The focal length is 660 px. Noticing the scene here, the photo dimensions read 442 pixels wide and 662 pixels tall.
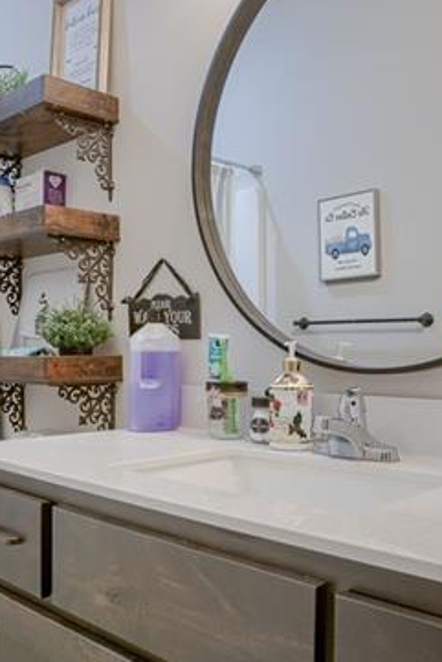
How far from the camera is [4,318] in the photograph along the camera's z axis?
7.11ft

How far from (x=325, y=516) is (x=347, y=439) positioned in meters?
0.41

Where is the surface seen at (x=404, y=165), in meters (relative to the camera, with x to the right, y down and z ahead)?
(0.32, -0.29, 1.22)

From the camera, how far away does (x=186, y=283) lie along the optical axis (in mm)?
1562

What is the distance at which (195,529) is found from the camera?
32.3 inches

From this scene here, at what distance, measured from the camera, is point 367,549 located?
634 mm

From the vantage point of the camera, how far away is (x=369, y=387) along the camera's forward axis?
125cm

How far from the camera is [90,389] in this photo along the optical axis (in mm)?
1709

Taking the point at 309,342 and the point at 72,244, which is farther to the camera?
the point at 72,244

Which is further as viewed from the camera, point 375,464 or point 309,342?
point 309,342

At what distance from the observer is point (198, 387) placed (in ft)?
5.01

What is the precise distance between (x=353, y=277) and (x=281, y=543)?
2.22ft

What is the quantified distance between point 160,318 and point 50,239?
379 millimetres

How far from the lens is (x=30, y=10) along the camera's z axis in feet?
6.74

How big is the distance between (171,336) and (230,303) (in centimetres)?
17

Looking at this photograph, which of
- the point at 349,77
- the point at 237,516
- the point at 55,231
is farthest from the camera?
the point at 55,231

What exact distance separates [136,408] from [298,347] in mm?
408

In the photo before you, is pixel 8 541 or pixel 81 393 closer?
pixel 8 541

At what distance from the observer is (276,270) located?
1391mm

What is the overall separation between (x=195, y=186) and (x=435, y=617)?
3.64 feet

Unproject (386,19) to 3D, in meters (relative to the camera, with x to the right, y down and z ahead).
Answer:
(0.30, -0.57, 1.25)

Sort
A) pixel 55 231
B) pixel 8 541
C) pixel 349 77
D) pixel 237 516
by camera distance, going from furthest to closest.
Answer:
pixel 55 231 > pixel 349 77 > pixel 8 541 > pixel 237 516

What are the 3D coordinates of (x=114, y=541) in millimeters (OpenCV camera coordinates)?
(-150, 296, 911)
